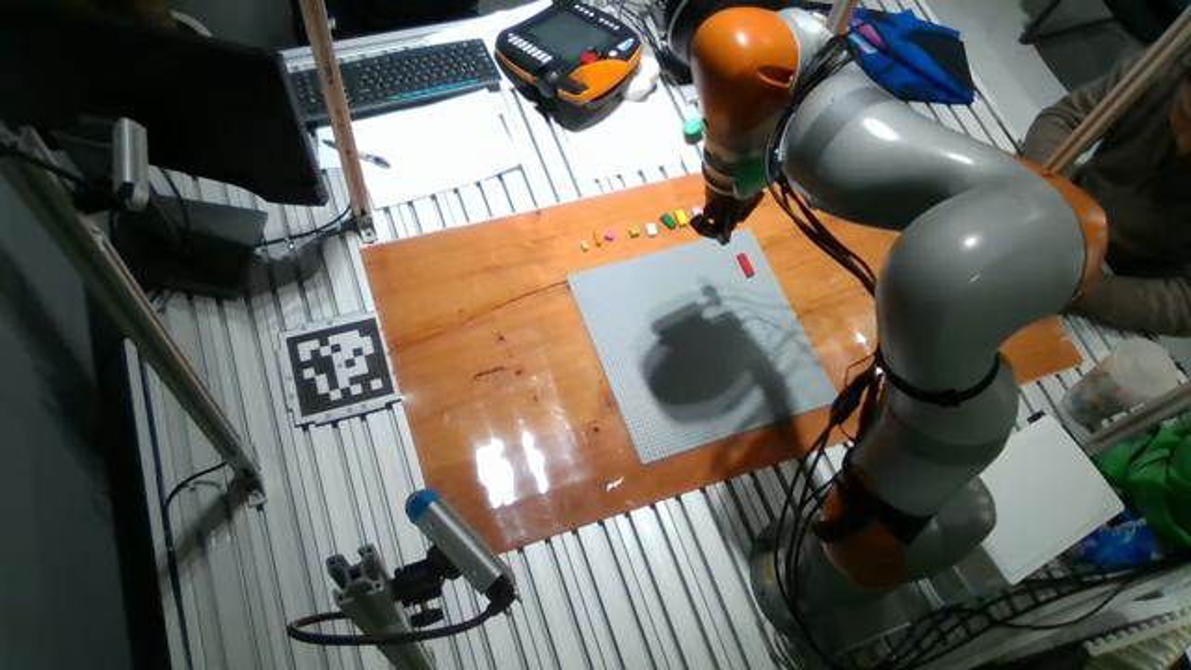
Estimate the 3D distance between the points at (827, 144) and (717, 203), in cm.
37.2
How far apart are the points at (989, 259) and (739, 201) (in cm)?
53.0
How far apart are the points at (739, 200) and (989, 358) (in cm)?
51.0
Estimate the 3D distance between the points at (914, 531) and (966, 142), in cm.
41.0
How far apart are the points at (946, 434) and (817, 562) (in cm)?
24.8
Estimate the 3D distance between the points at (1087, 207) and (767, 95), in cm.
36.8
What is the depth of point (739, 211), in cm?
126.6
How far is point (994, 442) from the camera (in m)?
0.84
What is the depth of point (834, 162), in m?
0.84
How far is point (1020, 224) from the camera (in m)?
0.72
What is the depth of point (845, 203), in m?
0.85
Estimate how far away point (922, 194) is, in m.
0.82
